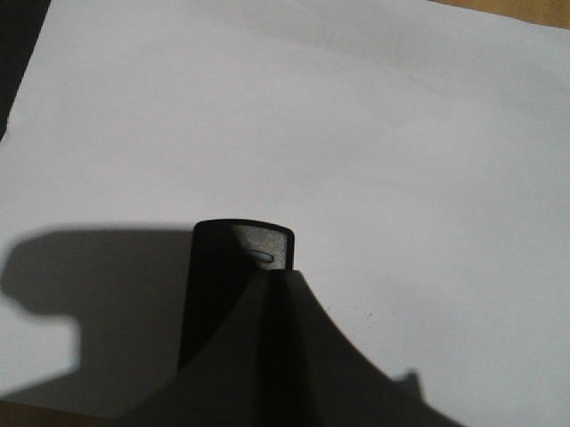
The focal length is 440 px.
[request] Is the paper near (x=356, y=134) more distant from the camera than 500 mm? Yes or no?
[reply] no
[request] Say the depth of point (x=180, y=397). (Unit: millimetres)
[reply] approximately 64 mm
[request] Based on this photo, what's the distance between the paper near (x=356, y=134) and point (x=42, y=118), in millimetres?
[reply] approximately 142 mm
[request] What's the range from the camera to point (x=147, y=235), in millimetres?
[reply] approximately 187 mm
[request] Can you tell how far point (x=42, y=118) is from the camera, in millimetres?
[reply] approximately 195 mm
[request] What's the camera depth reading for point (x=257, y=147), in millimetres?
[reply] approximately 205 mm
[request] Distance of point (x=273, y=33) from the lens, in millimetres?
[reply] approximately 220 mm
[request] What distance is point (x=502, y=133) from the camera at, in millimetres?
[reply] approximately 214 mm
